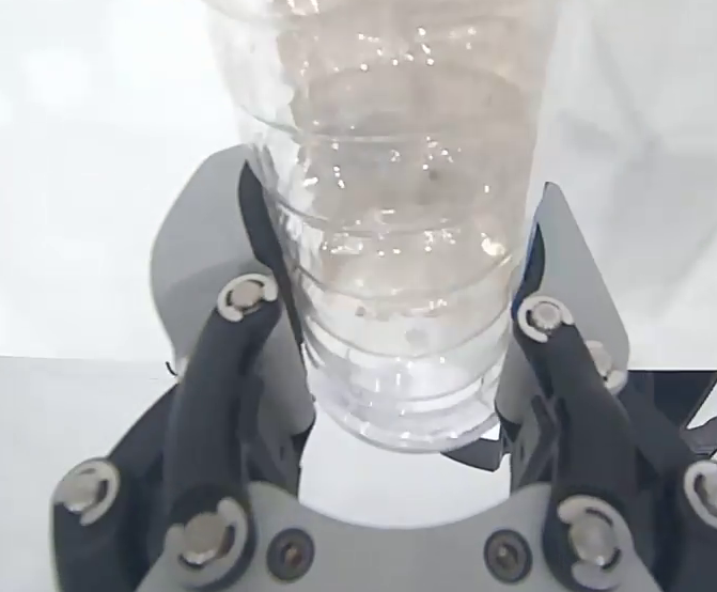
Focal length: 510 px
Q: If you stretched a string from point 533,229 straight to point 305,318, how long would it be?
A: Approx. 52 millimeters.
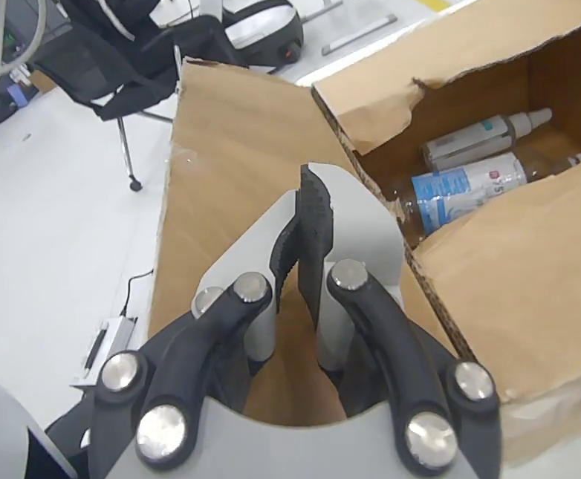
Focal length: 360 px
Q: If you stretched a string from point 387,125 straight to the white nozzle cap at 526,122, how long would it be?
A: Approx. 195 millimeters.
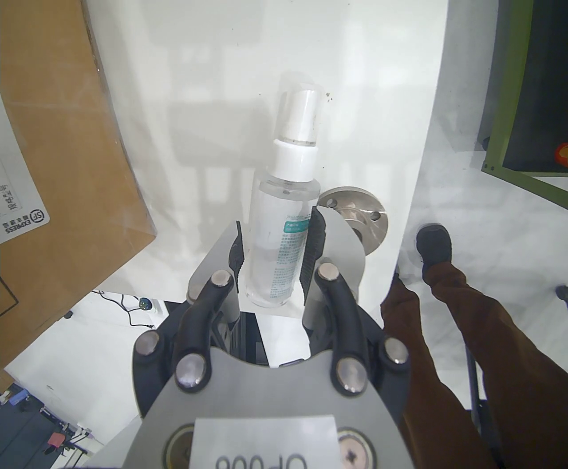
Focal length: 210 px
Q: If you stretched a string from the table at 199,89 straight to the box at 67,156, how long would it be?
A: Approx. 90 millimeters.
